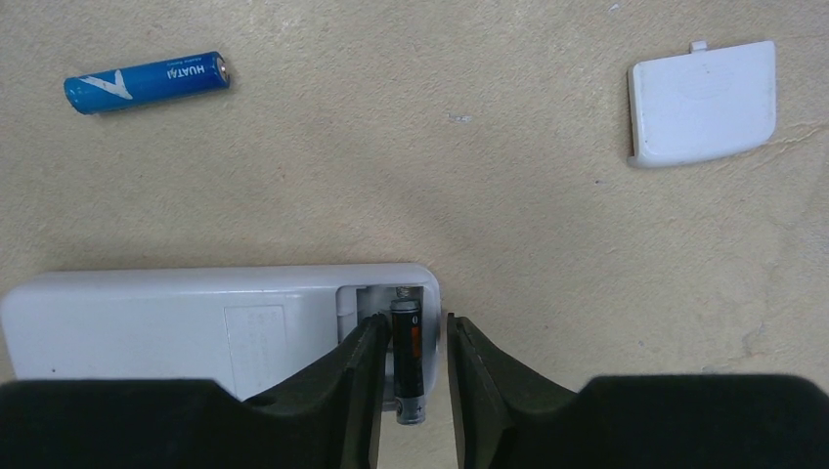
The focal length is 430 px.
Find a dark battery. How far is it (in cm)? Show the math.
Pixel: (407, 317)
Edges: (405, 298), (411, 424)
Apparent span = √((411 - 405)² + (424 - 298)²) = 126 px
Actual span ≈ 4.4 cm
Distance = focal length × actual span / apparent span = 430 × 4.4 / 126 = 15.0 cm
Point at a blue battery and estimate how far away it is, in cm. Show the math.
Pixel: (113, 90)
Edges: (69, 98), (226, 69)
Apparent span = √((226 - 69)² + (98 - 69)²) = 160 px
Actual span ≈ 4.3 cm
Distance = focal length × actual span / apparent span = 430 × 4.3 / 160 = 11.6 cm
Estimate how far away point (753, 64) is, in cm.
13.7
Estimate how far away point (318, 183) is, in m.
0.14
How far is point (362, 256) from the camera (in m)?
0.15
